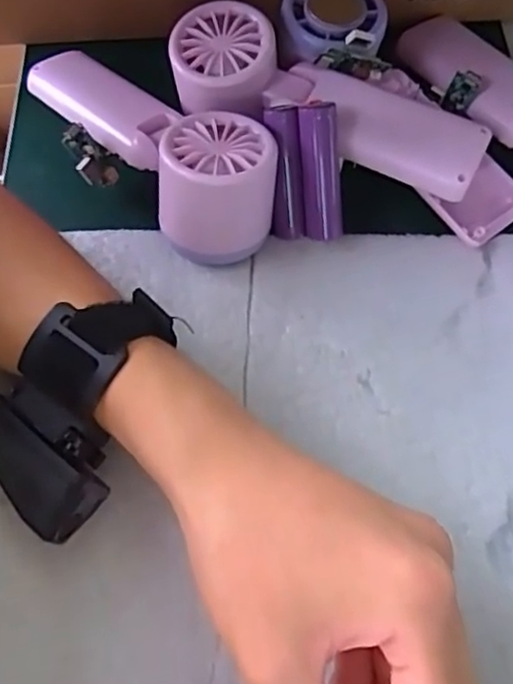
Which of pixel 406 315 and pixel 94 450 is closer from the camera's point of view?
pixel 94 450

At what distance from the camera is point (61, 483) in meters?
0.259

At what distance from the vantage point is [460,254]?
0.339 meters

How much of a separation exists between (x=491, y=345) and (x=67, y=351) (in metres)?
0.196

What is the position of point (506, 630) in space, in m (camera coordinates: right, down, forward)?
(0.096, 0.109, 0.290)

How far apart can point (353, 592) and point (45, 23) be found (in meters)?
0.327

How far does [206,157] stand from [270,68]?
0.071 metres

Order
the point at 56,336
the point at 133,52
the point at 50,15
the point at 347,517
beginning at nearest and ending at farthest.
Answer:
1. the point at 347,517
2. the point at 56,336
3. the point at 50,15
4. the point at 133,52

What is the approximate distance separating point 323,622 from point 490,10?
0.354 metres

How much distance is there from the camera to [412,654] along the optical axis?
0.212m

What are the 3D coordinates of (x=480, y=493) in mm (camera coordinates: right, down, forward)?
(94, 61, 304)

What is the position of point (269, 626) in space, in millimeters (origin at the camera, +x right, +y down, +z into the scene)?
(3, 82, 216)

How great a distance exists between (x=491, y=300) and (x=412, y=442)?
0.082 metres

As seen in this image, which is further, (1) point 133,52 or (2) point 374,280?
(1) point 133,52

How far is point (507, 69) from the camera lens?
14.05 inches

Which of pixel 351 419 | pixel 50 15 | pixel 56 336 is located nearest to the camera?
pixel 56 336

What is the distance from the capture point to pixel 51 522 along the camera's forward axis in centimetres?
26.1

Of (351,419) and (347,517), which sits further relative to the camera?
(351,419)

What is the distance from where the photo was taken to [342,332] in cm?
32.2

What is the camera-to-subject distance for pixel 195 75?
31.8 centimetres

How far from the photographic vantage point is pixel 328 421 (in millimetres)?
311

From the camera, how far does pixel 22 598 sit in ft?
0.917

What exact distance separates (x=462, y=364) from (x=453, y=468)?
1.85 inches
